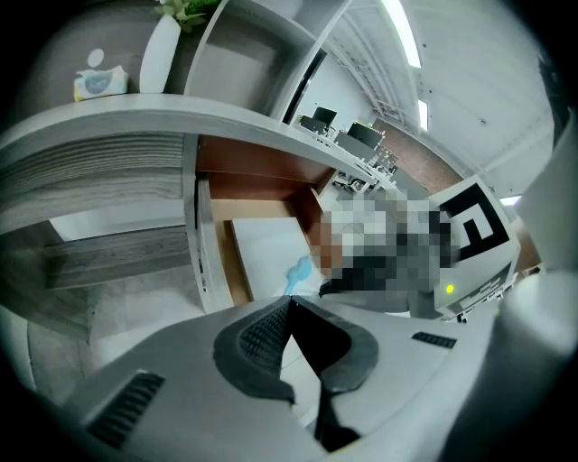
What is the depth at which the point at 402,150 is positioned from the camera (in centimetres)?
341.0

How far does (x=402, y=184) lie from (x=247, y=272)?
2.22 meters

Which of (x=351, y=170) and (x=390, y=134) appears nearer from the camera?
(x=351, y=170)

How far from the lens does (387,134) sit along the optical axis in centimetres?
357.9

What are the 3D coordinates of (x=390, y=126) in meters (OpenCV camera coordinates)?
(3.549, -3.727, 3.416)

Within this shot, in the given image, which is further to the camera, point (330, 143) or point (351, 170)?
point (330, 143)

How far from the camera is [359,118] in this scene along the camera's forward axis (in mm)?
3399

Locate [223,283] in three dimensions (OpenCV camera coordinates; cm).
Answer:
(-5.0, 3.9, 9.4)

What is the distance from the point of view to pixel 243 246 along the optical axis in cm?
16.5

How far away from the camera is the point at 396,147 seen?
3508 mm

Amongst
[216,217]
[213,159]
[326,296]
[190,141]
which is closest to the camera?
[190,141]

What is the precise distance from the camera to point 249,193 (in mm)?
209

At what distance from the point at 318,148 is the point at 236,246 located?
0.474 feet

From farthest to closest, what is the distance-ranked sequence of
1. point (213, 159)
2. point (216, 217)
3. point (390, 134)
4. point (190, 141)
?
point (390, 134)
point (216, 217)
point (213, 159)
point (190, 141)

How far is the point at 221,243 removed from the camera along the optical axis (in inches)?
6.36

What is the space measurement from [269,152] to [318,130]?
3118 millimetres

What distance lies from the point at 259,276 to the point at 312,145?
5.88 inches

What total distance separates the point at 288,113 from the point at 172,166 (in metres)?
3.73

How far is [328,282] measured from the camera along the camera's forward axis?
6.27 inches

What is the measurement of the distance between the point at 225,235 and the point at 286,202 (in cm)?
14.6

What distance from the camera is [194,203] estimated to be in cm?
13.4

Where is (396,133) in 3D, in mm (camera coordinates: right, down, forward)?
(3672, -3441, 3366)

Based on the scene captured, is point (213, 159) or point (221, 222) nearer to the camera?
point (213, 159)
